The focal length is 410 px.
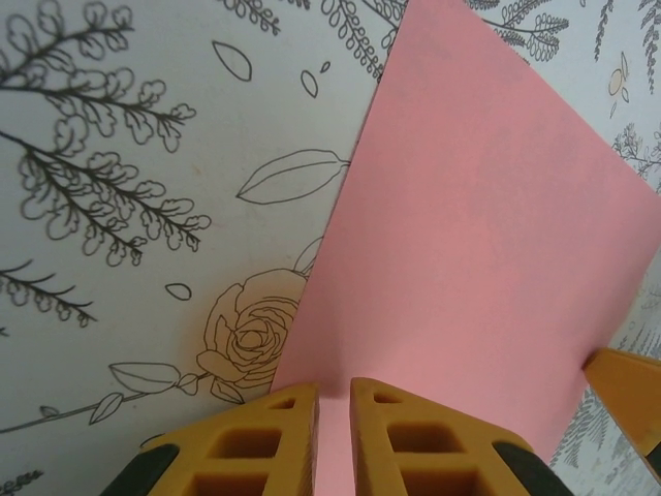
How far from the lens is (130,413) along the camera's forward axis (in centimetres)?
7.0

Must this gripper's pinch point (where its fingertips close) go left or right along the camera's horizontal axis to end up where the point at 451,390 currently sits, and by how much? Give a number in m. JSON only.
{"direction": "right", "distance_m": 0.038}

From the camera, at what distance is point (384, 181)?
8.3cm

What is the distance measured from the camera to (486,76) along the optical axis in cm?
9.0

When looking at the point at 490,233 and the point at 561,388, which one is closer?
the point at 490,233

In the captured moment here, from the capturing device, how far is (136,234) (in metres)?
0.060

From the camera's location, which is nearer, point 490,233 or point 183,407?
point 183,407

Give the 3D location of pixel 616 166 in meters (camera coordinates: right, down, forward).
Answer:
(0.101, -0.028, 0.140)

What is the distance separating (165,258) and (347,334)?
4.5cm

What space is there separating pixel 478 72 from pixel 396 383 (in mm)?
80

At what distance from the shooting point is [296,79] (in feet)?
0.215

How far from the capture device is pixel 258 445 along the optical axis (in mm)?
73

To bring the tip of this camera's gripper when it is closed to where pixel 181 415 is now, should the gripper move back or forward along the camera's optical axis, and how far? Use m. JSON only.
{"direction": "back", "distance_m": 0.018}

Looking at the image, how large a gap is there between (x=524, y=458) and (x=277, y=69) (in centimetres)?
6.9

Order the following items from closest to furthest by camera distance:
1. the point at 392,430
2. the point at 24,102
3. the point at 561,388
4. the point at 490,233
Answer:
the point at 24,102 → the point at 392,430 → the point at 490,233 → the point at 561,388

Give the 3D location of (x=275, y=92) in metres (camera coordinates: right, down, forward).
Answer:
(-0.008, -0.025, 0.064)

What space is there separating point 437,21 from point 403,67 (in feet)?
0.037

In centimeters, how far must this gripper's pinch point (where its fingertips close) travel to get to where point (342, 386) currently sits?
0.5

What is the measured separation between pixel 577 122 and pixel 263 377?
111 mm

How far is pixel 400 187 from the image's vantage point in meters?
0.086

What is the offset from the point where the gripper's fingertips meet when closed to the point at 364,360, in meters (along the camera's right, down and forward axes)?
(0.007, -0.008, 0.006)

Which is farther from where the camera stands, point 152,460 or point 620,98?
point 620,98

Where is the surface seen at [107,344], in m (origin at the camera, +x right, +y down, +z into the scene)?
(-0.034, 0.015, 0.063)

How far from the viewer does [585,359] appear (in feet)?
0.625

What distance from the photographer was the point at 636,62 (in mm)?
124

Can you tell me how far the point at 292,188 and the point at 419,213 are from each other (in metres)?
0.034

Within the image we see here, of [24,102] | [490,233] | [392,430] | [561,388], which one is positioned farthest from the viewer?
[561,388]
